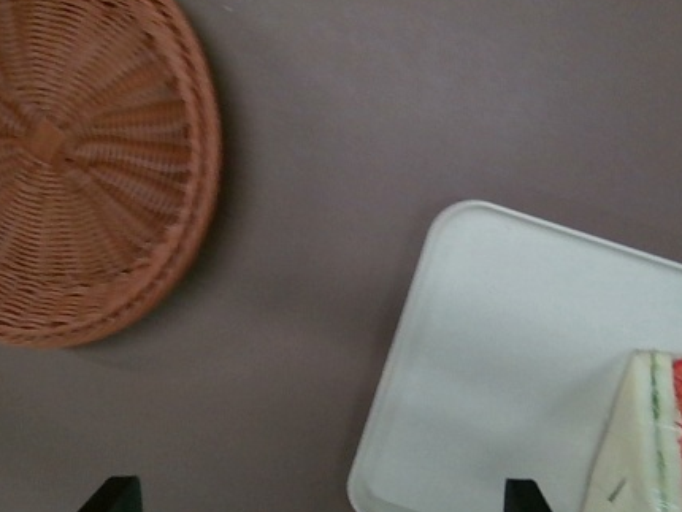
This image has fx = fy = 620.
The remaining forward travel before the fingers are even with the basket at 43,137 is 12.4 inches.
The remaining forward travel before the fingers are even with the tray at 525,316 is 11.3 inches.
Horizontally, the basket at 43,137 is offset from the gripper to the left.
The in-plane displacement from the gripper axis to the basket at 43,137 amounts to 9.1 inches to the left and 4.5 inches up.
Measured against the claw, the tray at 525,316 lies right.
